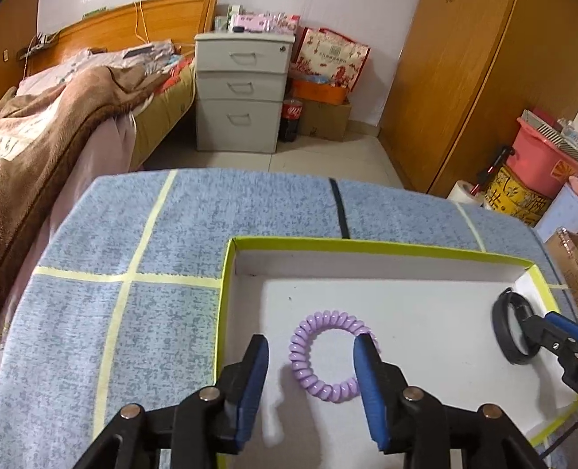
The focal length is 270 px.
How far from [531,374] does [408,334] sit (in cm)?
13.3

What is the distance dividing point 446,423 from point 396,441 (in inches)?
0.60

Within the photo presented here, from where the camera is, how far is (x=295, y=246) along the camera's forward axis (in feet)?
0.529

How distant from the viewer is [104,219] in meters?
0.193

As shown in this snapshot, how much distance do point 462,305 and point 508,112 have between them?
3.112ft

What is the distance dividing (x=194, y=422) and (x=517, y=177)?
1.111 meters

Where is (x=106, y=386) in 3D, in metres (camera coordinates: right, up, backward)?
(-0.104, -0.078, -0.108)

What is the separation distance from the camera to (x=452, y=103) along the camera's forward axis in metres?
0.794

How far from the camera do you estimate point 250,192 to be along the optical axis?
0.764 ft

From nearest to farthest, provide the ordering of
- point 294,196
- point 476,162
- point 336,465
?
point 336,465 → point 294,196 → point 476,162

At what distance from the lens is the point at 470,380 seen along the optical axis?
132 millimetres

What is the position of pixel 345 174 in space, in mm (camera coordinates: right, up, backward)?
(261, 286, -1244)

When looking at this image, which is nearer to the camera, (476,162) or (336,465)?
(336,465)

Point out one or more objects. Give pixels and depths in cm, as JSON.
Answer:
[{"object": "box", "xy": [358, 247], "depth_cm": 16.6}]

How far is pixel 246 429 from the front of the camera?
0.064 meters

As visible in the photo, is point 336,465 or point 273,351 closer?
point 336,465

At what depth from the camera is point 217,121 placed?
1121 millimetres

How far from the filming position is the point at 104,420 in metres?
0.094
